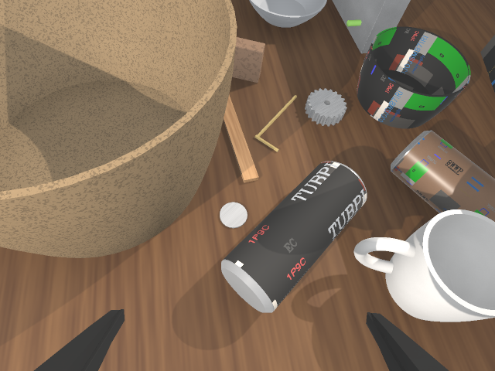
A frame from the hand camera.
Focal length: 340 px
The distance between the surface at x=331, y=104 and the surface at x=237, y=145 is 117 millimetres.
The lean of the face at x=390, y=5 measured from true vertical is 0 deg.
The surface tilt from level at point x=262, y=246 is 20 deg.
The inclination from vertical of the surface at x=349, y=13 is 0 deg.
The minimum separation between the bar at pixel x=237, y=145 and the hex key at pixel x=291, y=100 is 11 millimetres.
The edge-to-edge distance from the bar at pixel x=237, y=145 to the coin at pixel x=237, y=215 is 24 millimetres.
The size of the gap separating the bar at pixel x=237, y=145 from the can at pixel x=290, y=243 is 41 millimetres.
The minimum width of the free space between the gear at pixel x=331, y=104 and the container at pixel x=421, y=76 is 22 millimetres.
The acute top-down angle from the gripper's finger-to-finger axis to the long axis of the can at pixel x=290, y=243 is 48 deg.
